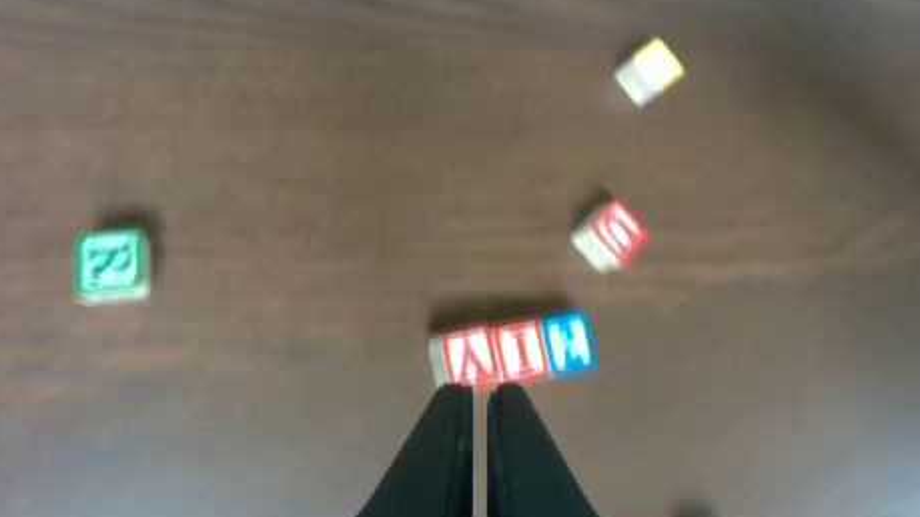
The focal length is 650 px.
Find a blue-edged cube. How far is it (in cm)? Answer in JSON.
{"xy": [566, 329], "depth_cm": 38.3}
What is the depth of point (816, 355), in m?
0.474
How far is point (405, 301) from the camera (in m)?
0.389
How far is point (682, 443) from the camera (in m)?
0.421
